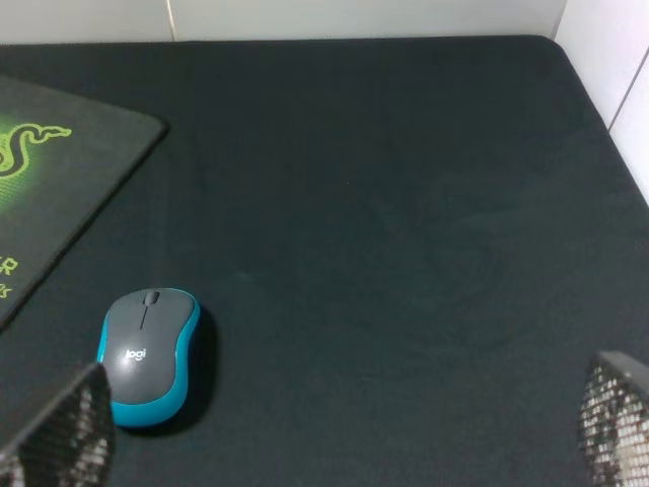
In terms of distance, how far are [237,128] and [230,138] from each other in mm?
15

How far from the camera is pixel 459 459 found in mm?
363

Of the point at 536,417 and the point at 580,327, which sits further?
the point at 580,327

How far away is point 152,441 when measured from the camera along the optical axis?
0.36 m

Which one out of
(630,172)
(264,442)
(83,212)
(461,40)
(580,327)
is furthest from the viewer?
(461,40)

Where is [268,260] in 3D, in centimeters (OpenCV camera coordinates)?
(-4.3, 1.2, 45.4)

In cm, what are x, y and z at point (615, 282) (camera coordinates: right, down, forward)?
(20.8, 2.8, 45.0)

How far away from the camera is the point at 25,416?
9.3cm

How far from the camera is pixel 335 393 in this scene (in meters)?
0.39

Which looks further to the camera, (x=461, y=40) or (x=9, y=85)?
(x=461, y=40)

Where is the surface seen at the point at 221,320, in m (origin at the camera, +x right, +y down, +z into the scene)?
(-0.072, 0.052, 0.421)

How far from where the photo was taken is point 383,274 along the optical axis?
44.9 cm

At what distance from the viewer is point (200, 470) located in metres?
0.35

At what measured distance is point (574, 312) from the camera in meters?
0.43

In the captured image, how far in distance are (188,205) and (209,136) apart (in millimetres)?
84

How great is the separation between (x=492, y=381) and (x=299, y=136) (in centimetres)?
26.9

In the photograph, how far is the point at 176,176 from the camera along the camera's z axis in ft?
1.67

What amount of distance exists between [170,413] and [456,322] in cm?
19.6

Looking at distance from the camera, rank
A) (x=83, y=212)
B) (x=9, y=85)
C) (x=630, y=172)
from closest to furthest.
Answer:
(x=83, y=212), (x=630, y=172), (x=9, y=85)

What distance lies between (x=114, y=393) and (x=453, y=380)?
8.13 inches

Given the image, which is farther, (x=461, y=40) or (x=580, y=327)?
(x=461, y=40)

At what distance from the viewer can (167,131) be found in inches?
21.44

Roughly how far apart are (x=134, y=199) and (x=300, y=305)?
0.17 meters
